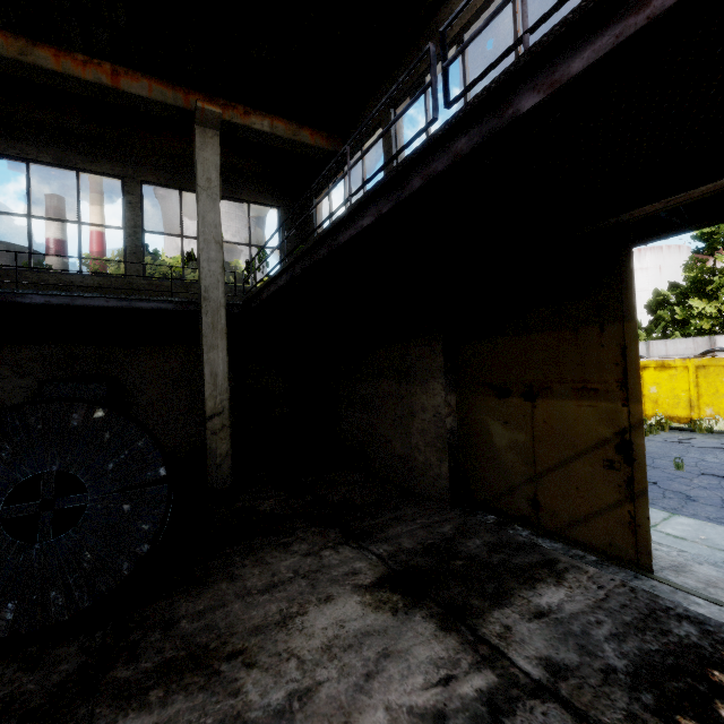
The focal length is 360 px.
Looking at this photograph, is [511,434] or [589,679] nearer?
[589,679]

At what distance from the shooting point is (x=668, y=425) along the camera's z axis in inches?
523

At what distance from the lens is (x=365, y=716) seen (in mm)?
2482

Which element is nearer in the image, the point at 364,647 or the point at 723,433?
the point at 364,647

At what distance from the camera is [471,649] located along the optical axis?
3.02 metres

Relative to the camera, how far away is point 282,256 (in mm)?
11305

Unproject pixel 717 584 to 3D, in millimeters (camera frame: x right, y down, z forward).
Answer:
(3901, 2437, 3969)

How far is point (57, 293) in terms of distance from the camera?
6.55m

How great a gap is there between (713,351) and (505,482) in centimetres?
1655

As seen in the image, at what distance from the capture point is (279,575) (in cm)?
428

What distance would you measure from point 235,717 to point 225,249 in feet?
267

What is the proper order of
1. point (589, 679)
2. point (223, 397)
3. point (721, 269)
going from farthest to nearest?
point (721, 269) → point (223, 397) → point (589, 679)

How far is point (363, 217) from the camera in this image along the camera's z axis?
3686mm

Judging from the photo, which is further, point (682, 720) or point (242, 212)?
point (242, 212)

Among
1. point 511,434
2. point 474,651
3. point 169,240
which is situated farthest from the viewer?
point 169,240

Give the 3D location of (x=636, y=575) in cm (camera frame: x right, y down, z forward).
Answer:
(300, 233, 396)

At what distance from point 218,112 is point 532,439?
27.4 feet

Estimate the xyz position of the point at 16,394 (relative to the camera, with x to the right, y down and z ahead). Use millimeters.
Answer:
(-7712, 719, 8078)

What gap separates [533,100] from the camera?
80.5 inches

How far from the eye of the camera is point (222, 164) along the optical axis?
10508 millimetres

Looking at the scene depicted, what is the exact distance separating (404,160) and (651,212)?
2.81 meters

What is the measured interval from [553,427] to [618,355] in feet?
4.02

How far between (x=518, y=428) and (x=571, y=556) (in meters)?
1.68
